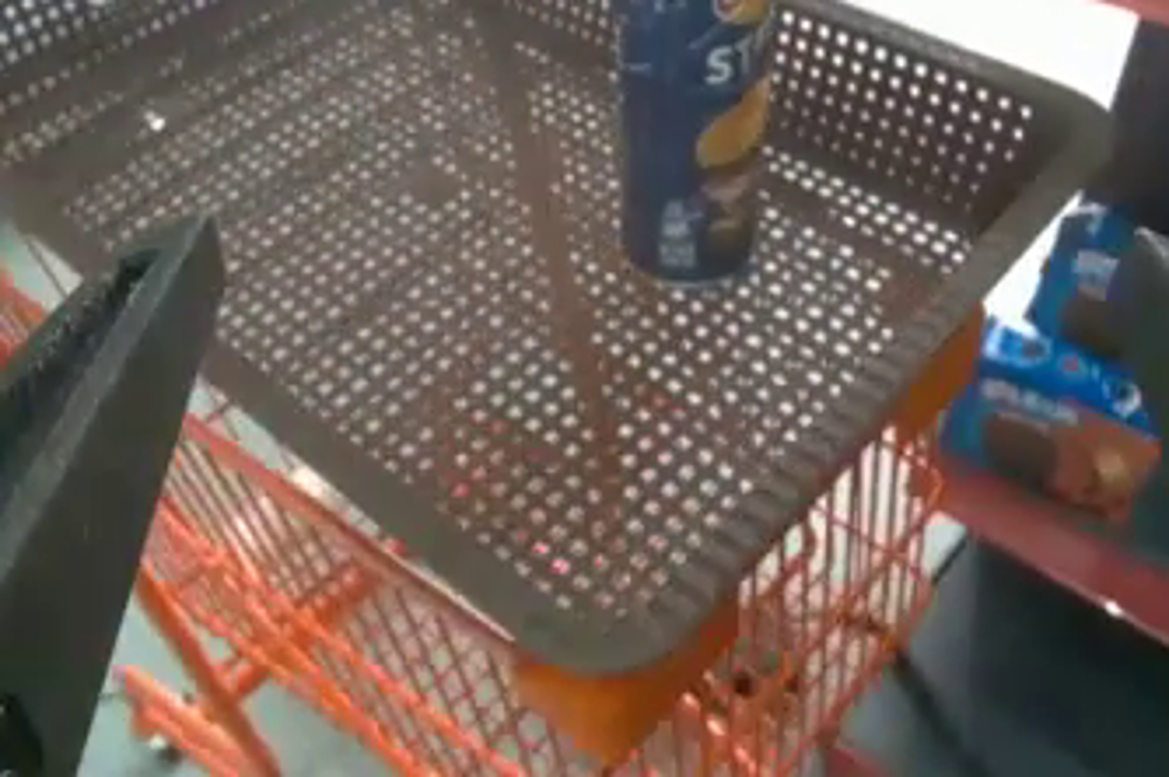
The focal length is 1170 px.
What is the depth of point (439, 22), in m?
0.698
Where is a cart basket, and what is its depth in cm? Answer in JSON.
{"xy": [295, 176], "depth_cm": 62.0}
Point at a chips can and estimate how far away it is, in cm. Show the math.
Location: (701, 71)
Edge pixels: (621, 68), (771, 68)
Apparent size = 771 − 621 = 150 px
Physical size ≈ 6.1 cm
Distance = focal length × physical size ÷ apparent size = 1170 × 6.1 ÷ 150 = 47.6 cm
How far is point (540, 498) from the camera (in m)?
0.486
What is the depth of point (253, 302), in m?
0.560
